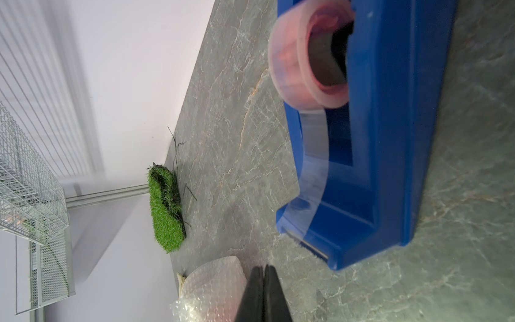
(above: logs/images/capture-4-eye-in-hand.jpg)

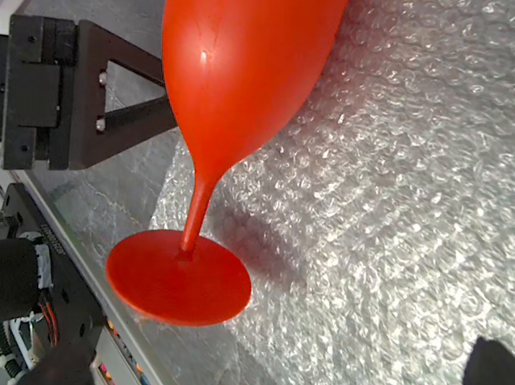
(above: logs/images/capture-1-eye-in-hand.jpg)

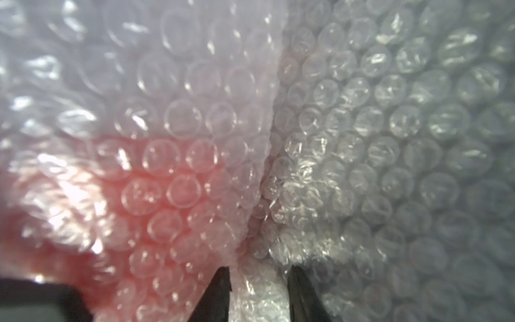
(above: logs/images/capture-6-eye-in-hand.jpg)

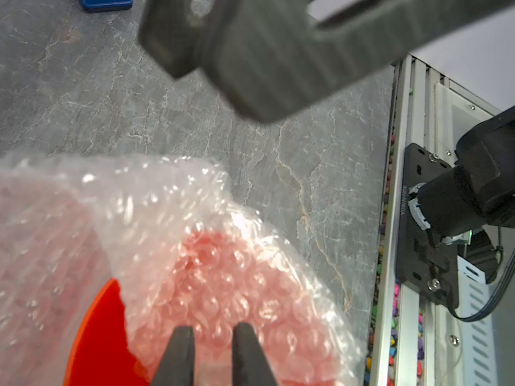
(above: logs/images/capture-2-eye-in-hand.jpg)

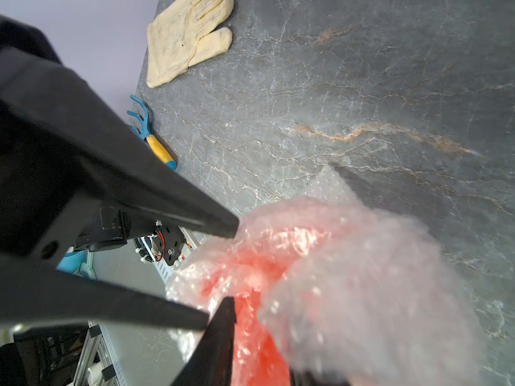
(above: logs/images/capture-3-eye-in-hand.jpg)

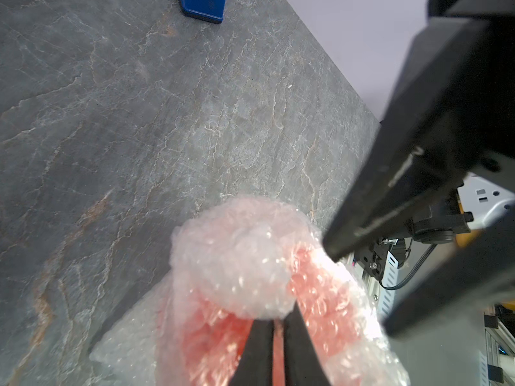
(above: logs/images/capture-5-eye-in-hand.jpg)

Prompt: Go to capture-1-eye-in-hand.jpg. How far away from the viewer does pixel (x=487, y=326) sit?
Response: Roughly 7.7 in.

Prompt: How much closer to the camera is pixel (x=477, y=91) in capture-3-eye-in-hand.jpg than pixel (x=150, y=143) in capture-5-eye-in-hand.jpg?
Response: 3.2 in.

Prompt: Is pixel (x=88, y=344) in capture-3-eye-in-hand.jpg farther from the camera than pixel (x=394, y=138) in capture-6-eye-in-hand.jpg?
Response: Yes.

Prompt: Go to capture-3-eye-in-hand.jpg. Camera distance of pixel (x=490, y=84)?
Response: Roughly 6.6 in.

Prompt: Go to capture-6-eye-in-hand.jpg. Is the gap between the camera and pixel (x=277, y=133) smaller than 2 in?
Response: No.

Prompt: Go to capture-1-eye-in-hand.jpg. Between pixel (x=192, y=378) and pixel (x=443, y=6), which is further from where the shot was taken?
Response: Pixel (x=192, y=378).

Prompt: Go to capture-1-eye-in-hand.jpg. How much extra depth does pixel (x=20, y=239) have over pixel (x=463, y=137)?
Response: Roughly 9.5 in.

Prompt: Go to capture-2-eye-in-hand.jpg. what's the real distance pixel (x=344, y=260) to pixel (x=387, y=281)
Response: Roughly 1.9 in.

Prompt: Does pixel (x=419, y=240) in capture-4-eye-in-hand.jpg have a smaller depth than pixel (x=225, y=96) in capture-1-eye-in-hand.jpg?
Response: Yes.

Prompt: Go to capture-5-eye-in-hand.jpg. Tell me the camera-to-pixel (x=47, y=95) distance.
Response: Roughly 8.6 in.

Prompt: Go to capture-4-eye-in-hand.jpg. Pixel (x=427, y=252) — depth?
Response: Roughly 4.6 in.

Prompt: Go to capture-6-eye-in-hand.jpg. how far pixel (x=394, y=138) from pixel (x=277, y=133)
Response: Roughly 1.8 in.

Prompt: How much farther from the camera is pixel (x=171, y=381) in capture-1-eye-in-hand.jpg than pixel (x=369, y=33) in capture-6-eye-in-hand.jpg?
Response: 10.1 in.

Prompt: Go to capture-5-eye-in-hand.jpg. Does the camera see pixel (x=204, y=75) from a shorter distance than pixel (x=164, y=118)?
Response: No.

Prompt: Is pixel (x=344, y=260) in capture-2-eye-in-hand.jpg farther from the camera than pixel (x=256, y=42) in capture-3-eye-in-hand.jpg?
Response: Yes.

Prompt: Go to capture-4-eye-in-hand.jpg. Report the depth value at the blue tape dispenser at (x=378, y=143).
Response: Roughly 3.3 in.

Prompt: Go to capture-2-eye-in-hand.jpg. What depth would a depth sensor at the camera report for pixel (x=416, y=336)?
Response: Roughly 14.2 in.

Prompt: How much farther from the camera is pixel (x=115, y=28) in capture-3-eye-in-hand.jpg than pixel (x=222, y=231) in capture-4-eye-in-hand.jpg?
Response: 4.0 in.

